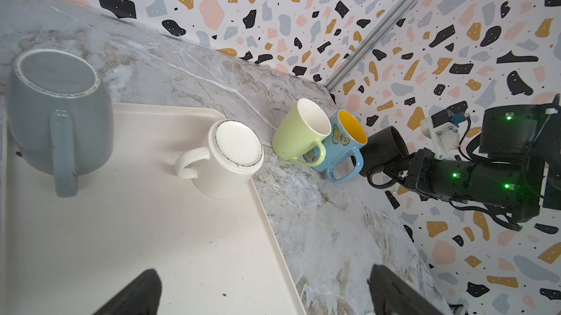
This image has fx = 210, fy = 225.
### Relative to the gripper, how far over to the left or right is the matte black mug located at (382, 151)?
24.2 cm to the right, more or less.

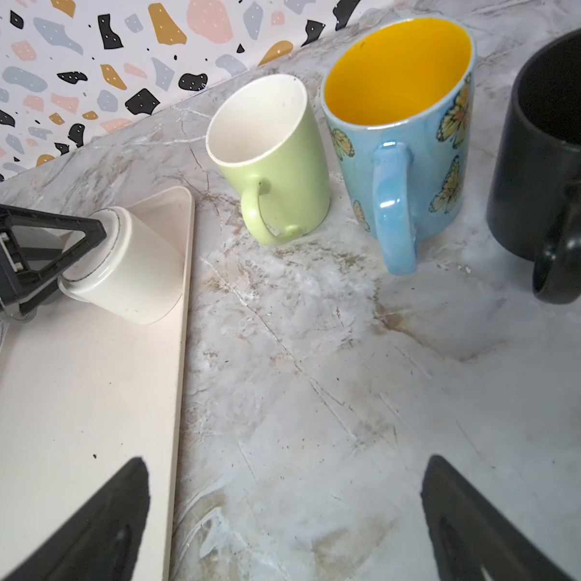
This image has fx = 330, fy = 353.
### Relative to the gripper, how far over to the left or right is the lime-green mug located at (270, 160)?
1.3 cm to the left, more or less.

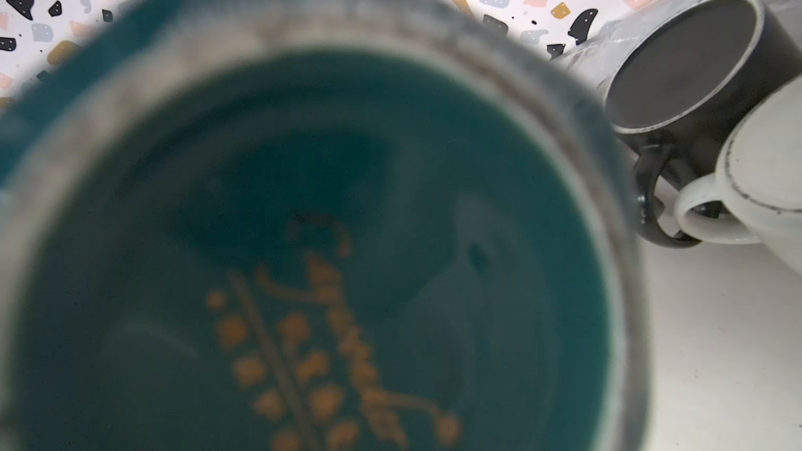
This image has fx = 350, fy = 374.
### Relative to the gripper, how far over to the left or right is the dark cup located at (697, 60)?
17.1 cm to the right, more or less.

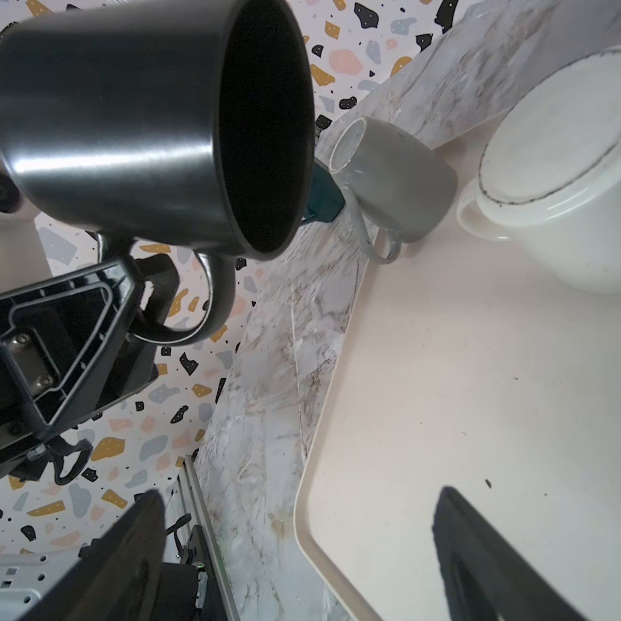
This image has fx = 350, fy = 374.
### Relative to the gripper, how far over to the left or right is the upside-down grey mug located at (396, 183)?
8.1 cm to the right, more or less.

